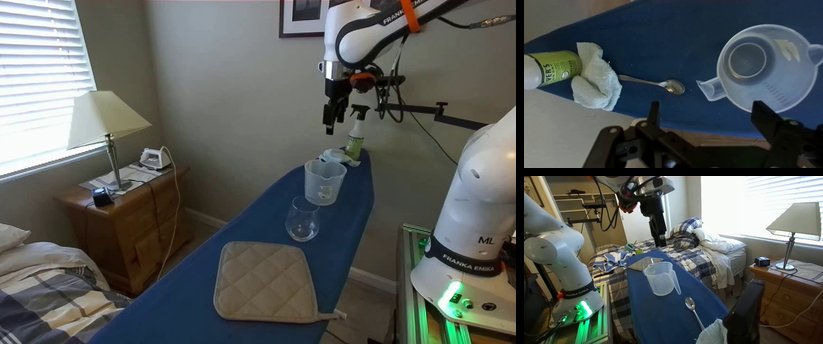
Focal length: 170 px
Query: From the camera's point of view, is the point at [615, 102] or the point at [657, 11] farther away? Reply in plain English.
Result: When the point at [657, 11] and the point at [615, 102] are compared by camera distance, the farther is the point at [615, 102].
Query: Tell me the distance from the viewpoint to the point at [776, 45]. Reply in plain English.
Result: The point at [776, 45] lies at roughly 12.2 inches from the camera.
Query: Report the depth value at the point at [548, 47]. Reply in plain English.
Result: In this image, the depth of the point at [548, 47] is roughly 17.9 inches.
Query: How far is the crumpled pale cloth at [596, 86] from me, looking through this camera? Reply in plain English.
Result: The distance between the camera and the crumpled pale cloth at [596, 86] comes out to 16.3 inches.
